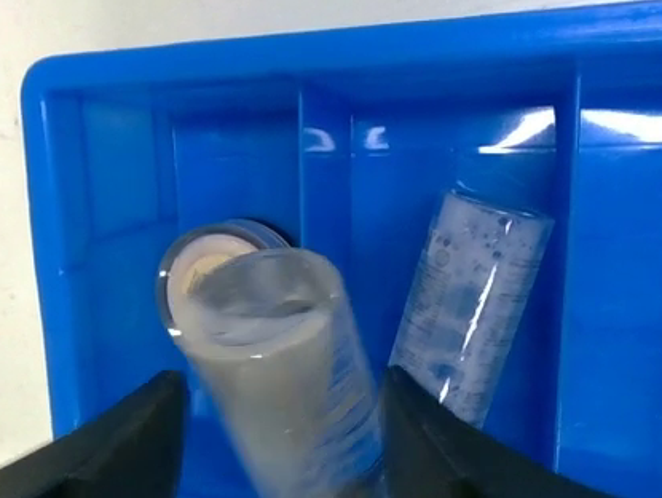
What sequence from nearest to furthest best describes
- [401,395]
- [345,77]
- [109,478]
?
[109,478] < [401,395] < [345,77]

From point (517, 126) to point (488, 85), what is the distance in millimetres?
36

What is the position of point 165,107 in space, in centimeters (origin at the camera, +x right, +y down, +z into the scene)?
(-6.6, -5.6, 25.2)

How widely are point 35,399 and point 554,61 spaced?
0.985 feet

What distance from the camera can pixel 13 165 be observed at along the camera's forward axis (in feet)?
1.029

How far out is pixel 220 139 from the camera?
0.895 ft

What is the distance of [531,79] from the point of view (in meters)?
0.200

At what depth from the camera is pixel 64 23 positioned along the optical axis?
0.965ft

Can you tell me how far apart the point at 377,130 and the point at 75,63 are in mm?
113

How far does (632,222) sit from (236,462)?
198 millimetres

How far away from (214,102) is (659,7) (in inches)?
5.91

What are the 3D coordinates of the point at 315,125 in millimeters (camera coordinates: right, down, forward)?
(-6, -41, 213)

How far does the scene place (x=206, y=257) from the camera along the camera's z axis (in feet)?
0.833

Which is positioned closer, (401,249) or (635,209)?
(635,209)

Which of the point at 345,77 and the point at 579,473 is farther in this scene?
the point at 579,473

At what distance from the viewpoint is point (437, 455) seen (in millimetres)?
88

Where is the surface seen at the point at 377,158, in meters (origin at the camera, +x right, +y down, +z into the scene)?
(0.018, -0.035, 0.255)

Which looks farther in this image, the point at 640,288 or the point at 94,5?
the point at 94,5

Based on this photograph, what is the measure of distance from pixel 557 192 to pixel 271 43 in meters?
0.117

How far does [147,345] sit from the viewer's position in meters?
0.260

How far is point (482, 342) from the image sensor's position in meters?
0.216

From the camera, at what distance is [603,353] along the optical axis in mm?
239

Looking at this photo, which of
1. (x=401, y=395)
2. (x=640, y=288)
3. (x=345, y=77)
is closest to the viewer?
(x=401, y=395)
